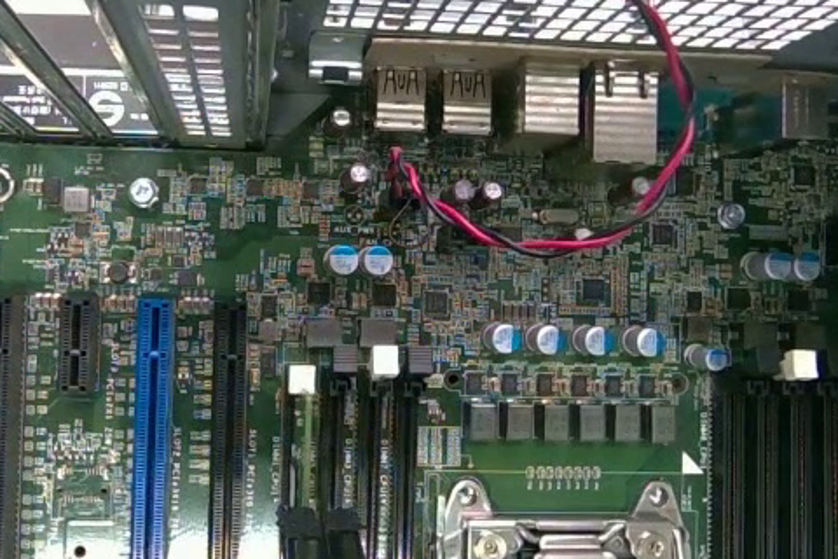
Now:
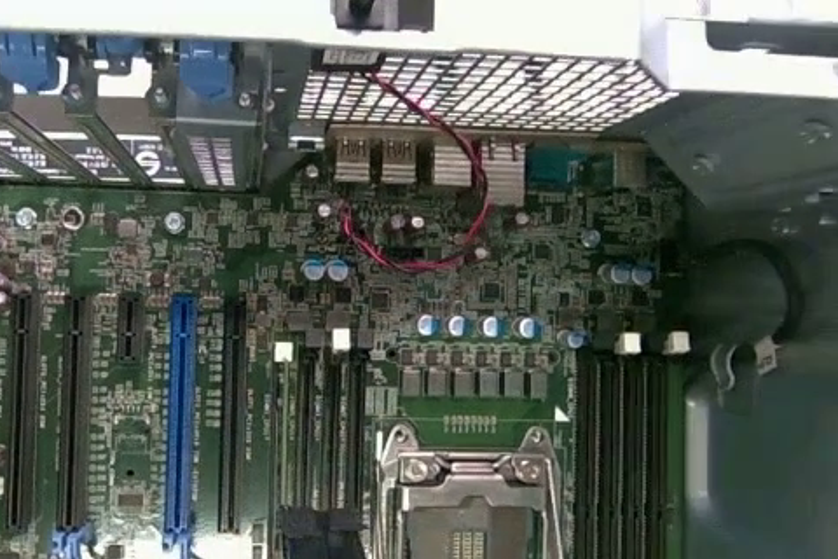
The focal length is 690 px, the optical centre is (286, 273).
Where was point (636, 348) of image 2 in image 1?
[810, 371]
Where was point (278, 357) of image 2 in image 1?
[294, 386]
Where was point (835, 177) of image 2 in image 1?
out of view
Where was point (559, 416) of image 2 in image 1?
[688, 467]
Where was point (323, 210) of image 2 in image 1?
[357, 173]
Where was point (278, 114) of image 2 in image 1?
[296, 10]
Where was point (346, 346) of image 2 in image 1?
[392, 370]
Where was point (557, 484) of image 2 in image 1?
out of view
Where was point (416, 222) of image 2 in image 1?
[490, 190]
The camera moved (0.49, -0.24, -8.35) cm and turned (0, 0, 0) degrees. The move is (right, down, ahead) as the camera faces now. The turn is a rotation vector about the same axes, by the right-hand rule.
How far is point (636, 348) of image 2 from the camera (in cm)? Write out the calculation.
Match in image 1: (810, 371)
Lens distortion: small
With the camera's turn undone = (810, 371) rotated by (0, 0, 0) degrees = (810, 371)
Shift in x = 810 - 636 = 174 px
Pixels from centre = 810 - 286 = 524 px
Depth = (focal length * move right - pixels from centre * move ahead) / shift = (690 * 0.49 - 524 * (-8.35)) / 174 = (338.1 - (-4375.4)) / 174 = 4713.5 / 174 = 27.1 cm
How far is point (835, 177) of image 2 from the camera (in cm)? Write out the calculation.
Match in image 1: out of view, so can't triangulate
Depth ~ 18.6 cm
